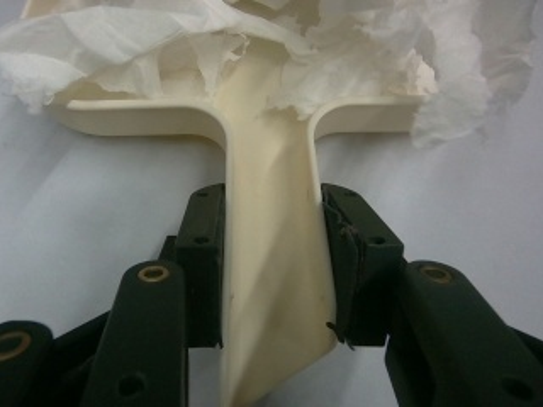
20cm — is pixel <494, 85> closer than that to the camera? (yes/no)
yes

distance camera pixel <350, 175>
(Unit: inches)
About 5.3in.

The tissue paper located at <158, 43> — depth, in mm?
97mm or so.

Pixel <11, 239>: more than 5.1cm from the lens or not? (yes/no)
yes

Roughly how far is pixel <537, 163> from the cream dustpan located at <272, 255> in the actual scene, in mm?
112mm or so.

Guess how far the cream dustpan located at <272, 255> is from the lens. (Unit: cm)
It's roughly 9.6cm from the lens.

